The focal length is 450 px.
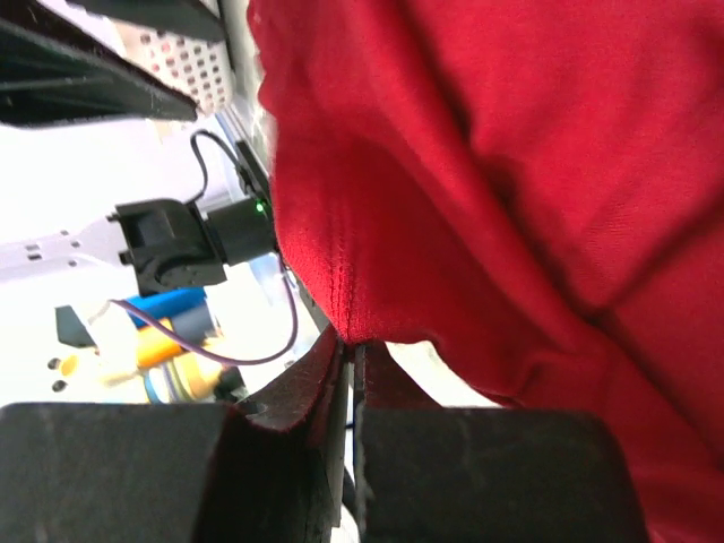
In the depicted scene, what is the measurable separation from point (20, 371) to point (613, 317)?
2726 millimetres

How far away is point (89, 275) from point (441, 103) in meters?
0.354

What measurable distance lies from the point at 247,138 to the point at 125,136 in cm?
26.4

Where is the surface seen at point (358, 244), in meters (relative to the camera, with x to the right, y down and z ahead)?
(-0.004, -0.007, 0.135)

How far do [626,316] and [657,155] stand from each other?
0.143 ft

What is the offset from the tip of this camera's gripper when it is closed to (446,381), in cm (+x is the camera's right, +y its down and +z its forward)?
(4.7, 4.3, 9.5)

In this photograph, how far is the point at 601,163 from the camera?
10.0 centimetres

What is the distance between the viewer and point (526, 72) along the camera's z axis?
10.9cm

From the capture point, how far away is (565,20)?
0.316ft

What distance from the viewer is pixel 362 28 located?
0.465 ft

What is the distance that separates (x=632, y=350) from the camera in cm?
11.4

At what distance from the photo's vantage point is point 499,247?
0.125 m

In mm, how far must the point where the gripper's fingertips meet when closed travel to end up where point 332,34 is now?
113

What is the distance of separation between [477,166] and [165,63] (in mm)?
336

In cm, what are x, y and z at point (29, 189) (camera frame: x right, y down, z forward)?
(-47.2, -11.1, 60.9)

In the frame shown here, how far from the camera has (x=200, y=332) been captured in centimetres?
256.1

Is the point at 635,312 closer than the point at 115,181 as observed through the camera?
Yes

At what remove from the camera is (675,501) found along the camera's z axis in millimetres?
104

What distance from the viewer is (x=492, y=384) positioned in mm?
132

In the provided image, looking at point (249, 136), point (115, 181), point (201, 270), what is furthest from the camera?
point (115, 181)

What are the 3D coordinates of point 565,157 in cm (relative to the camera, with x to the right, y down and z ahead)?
(4.8, -2.8, 10.9)

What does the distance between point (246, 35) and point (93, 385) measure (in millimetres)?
2347

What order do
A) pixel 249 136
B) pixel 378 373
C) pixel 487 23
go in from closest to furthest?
pixel 378 373 → pixel 487 23 → pixel 249 136

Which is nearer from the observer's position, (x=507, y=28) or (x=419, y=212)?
(x=507, y=28)

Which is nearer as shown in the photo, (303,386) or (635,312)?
(303,386)

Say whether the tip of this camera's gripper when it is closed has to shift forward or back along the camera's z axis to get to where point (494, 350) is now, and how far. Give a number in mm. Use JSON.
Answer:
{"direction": "back", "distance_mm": 19}

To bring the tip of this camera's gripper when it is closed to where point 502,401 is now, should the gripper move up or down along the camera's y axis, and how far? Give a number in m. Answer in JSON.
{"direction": "down", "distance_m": 0.023}
